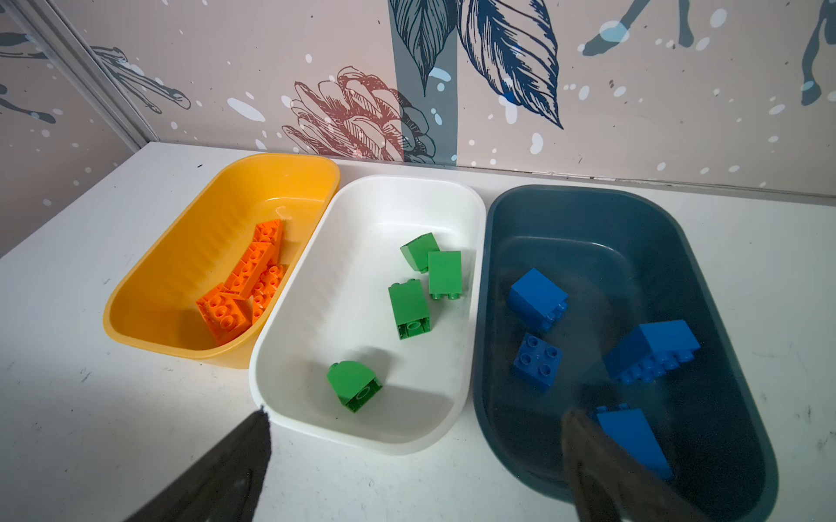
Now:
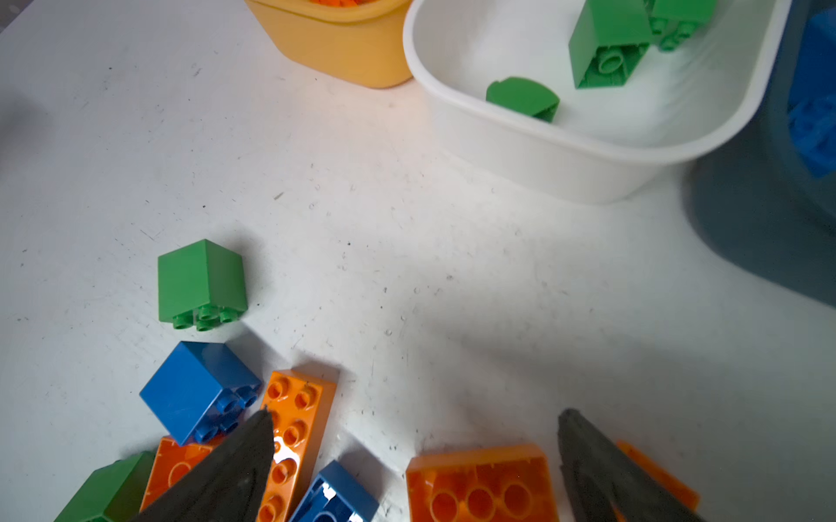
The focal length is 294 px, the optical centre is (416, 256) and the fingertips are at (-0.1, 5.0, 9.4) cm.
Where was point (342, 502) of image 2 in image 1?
out of view
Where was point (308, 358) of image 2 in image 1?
out of view
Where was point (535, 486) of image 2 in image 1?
out of view
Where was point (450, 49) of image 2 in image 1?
[296, 347]
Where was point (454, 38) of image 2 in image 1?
[299, 338]
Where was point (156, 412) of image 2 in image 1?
out of view
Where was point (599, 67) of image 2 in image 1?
[408, 328]
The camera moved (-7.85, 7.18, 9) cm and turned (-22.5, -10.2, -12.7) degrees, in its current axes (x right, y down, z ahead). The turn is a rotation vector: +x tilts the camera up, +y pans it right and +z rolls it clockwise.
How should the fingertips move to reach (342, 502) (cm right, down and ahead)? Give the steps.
Match in image 1: out of view, so can't triangulate
Depth ≈ 14.1 cm
Right of the camera ≈ -3.6 cm
Down from the camera ≈ 11.1 cm
Offset = (right, down, depth) - fingertips = (-3.6, 11.1, 14.1) - (-0.1, 5.0, 9.4) = (-3.5, 6.1, 4.7) cm
Is that point where the fingertips would close? no
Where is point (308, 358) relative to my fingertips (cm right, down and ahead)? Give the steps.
Match in image 1: out of view, so can't triangulate
Depth ≈ 17.9 cm
Right of the camera ≈ -6.6 cm
Down from the camera ≈ 5.9 cm
Offset = (right, down, depth) - fingertips = (-6.6, 5.9, 17.9) - (-0.1, 5.0, 9.4) = (-6.5, 0.9, 8.5) cm
Is that point where the fingertips would close? no
